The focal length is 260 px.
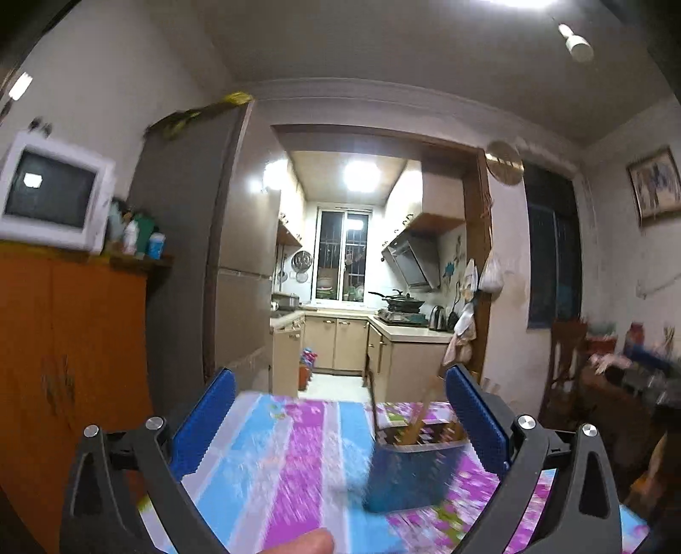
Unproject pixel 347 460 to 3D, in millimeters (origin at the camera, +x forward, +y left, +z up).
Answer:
(442, -15, -334)

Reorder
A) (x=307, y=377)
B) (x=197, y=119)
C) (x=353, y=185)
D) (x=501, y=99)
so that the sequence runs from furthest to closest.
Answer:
(x=353, y=185), (x=307, y=377), (x=501, y=99), (x=197, y=119)

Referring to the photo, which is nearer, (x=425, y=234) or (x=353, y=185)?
(x=425, y=234)

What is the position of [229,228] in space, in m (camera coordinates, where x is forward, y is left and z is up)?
(0.846, 0.385, 0.218)

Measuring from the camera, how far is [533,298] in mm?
1507

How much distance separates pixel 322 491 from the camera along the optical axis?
13.45 inches

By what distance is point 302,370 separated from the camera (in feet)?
8.546

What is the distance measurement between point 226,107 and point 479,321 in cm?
180.1

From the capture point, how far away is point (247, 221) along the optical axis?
38.88 inches

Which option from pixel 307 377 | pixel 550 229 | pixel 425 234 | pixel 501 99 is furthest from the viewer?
pixel 307 377

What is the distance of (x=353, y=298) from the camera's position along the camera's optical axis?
379.4cm

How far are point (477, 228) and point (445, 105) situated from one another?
0.942m

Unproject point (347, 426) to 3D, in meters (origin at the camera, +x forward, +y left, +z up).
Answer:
(0.586, -0.018, -0.333)

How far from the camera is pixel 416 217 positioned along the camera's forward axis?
1.903 meters

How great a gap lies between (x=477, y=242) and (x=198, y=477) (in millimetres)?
1838

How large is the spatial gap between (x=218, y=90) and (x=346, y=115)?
972 mm

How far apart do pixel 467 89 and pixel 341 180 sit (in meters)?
1.837

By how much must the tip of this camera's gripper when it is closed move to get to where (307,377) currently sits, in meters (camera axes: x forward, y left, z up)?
(2.524, 0.343, -0.876)

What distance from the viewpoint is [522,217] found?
1471 mm

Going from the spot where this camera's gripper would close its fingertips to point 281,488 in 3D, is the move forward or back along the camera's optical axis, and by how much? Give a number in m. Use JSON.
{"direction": "forward", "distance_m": 0.207}

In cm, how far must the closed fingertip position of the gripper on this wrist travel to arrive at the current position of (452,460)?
30.2

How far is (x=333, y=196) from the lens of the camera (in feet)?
11.151

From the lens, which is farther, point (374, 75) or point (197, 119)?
point (374, 75)

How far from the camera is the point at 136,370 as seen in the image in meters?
0.663

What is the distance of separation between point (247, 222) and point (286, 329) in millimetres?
1320

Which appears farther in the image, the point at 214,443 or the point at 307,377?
the point at 307,377

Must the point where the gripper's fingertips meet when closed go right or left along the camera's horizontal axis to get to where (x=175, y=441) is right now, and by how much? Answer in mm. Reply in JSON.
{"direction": "left", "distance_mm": 51}
